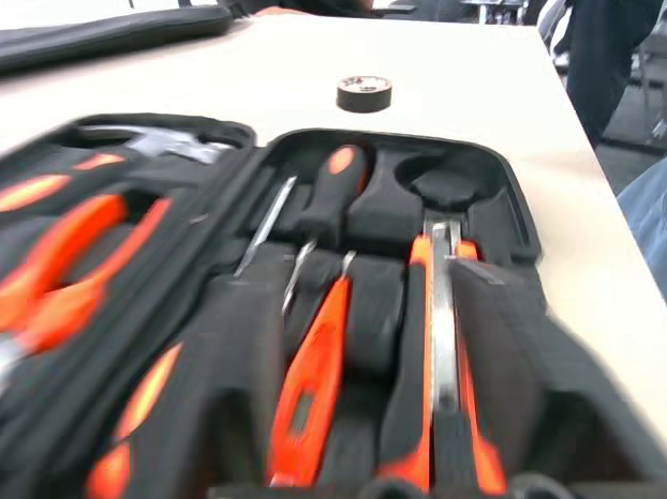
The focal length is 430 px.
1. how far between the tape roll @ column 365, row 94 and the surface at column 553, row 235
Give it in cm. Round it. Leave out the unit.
21
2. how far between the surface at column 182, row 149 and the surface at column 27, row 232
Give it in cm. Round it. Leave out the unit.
10
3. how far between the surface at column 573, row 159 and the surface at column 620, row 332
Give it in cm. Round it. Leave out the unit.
16
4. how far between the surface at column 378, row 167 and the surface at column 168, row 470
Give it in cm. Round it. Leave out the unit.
20
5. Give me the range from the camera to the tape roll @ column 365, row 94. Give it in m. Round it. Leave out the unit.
0.36
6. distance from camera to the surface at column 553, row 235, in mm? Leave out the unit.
222
